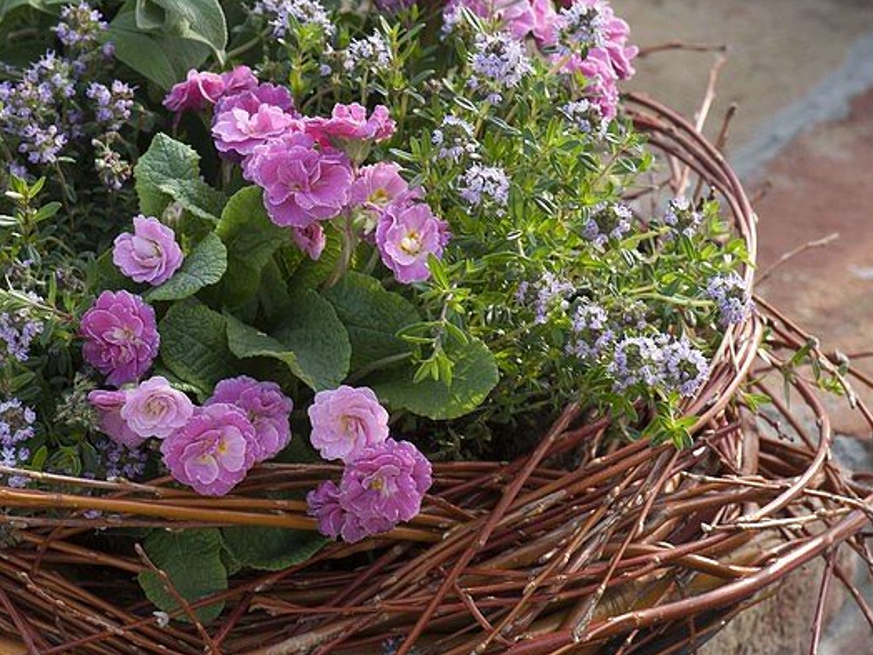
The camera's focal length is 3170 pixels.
[request] Length of the straight line joining the woven willow nest at (284, 647) and the small purple flower at (372, 492)? A rough figure will do. Don't use digits.
[reply] six centimetres
[request] Work out how long the small purple flower at (372, 492) is. A rough figure will do. Don't use digits.
[reply] four centimetres
[request] Depth reading at the small purple flower at (372, 492)? A rough figure will do. Don't use digits.
[reply] one hundred two centimetres
[request] Give me the range from the camera to the woven willow nest at (284, 647). A rough figure will do. Don't use digits.
[reply] one hundred four centimetres
